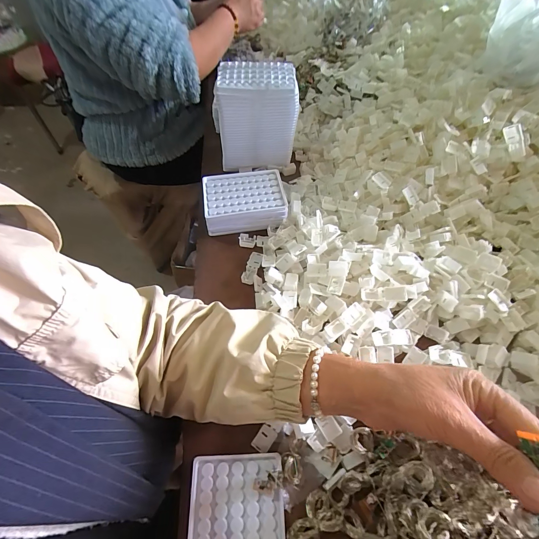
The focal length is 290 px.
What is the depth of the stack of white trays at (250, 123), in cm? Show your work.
Edge pixels: (256, 61), (256, 168)
Real size ≈ 19.0 cm
Apparent size = 168 − 61 = 107 px
Depth = focal length × real size ÷ apparent size = 290 × 19.0 ÷ 107 = 51.5 cm
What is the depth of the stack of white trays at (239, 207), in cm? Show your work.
Edge pixels: (203, 207), (286, 198)
Real size ≈ 14.0 cm
Apparent size = √((286 − 203)² + (207 − 198)²) = 83 px
Depth = focal length × real size ÷ apparent size = 290 × 14.0 ÷ 83 = 48.9 cm
